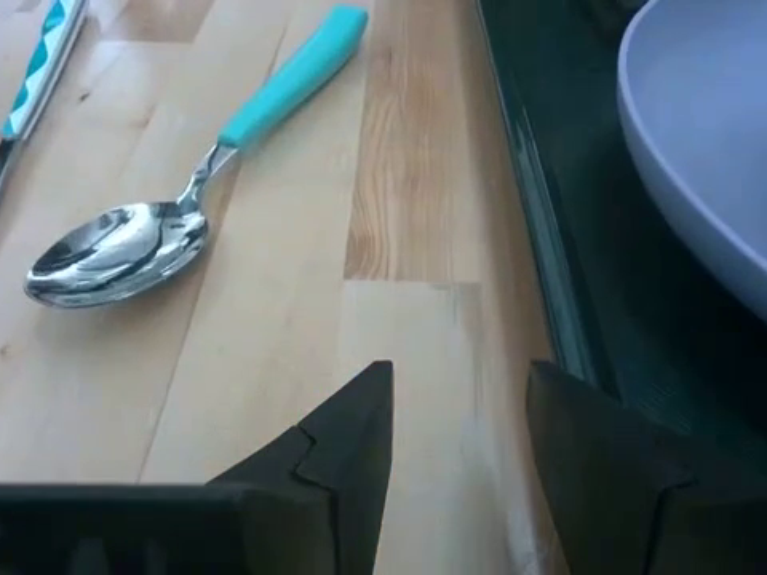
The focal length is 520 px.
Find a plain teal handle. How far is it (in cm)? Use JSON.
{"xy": [321, 56], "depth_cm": 22.8}
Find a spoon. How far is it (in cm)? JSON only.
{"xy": [127, 249], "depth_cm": 14.9}
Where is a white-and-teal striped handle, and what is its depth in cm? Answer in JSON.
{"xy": [48, 69], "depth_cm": 22.4}
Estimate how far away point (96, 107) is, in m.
0.22
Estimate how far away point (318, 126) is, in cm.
21.7
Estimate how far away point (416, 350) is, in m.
0.15
